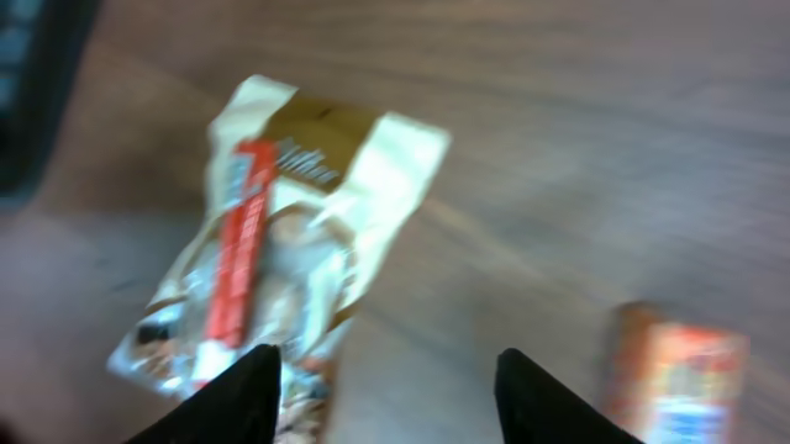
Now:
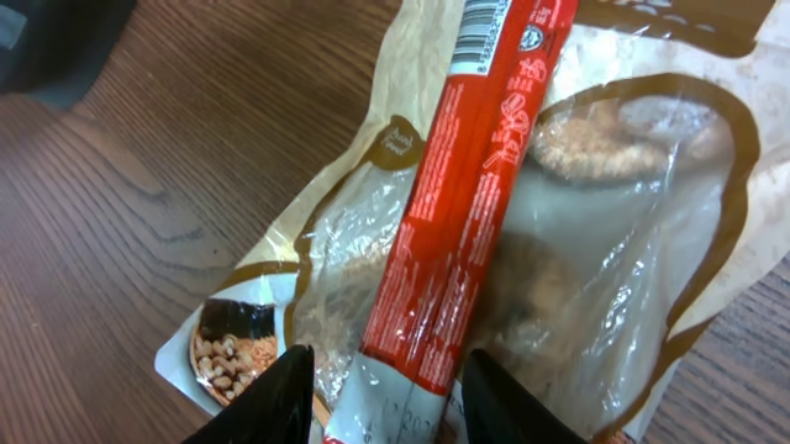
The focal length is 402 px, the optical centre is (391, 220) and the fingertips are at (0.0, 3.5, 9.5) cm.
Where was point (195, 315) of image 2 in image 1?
[130, 333]
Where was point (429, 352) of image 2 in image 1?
[231, 333]
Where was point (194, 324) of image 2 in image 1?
[130, 338]
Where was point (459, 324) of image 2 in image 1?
[241, 320]
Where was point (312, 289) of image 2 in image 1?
[189, 310]
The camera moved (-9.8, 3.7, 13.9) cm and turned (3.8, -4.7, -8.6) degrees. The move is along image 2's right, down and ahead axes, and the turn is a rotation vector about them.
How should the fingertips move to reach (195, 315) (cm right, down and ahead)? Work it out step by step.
Same point in image 1: (130, 333)
Lens distortion: small, but the parallax is too slight for a reliable depth
Estimated depth ≈ 14.1 cm
Right of the camera = (x - centre x) · depth / focal length = (195 - 391) · 14.1 / 402 = -6.9 cm
Down from the camera = (y - centre y) · depth / focal length = (315 - 220) · 14.1 / 402 = 3.3 cm
Offset = (right, down, depth) - fingertips = (-6.9, 3.3, 14.1) - (0.0, 3.5, 9.5) = (-6.9, -0.2, 4.6) cm
Between the fingers? no
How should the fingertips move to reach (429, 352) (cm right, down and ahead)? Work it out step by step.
Same point in image 1: (231, 333)
Lens distortion: small
Without the rotation = (231, 333) rotated by (-3.8, 4.7, 8.6) degrees = (249, 336)
Shift in x = 249 - 429 = -180 px
Pixels from centre = 249 - 391 = -142 px
Depth = (focal length · move right - pixels from centre · move ahead) / shift = (402 · (-9.8) - (-142) · 13.9) / (-180) = (-3939.6 - (-1973.8)) / (-180) = -1965.8 / (-180) = 10.9 cm
Right of the camera = (x - centre x) · depth / focal length = (429 - 391) · 10.9 / 402 = 1.0 cm
Down from the camera = (y - centre y) · depth / focal length = (352 - 220) · 10.9 / 402 = 3.6 cm
Offset = (right, down, depth) - fingertips = (1.0, 3.6, 10.9) - (0.0, 3.5, 9.5) = (1.0, 0.1, 1.4) cm
Between the fingers? maybe
